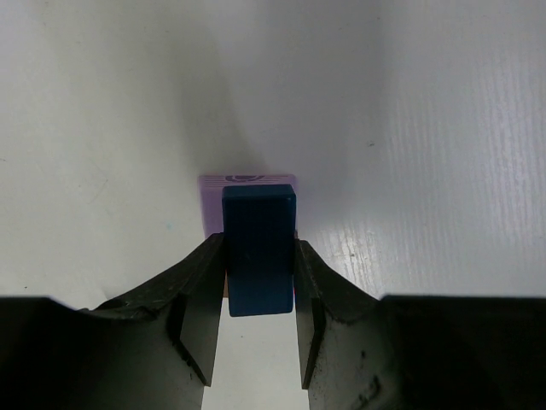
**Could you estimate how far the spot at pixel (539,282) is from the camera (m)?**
0.17m.

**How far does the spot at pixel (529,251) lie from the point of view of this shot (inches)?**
7in.

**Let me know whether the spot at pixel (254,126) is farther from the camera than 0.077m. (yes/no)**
Yes.

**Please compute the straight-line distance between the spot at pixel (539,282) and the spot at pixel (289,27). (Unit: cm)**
18cm.

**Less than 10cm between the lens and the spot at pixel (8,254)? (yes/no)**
No.

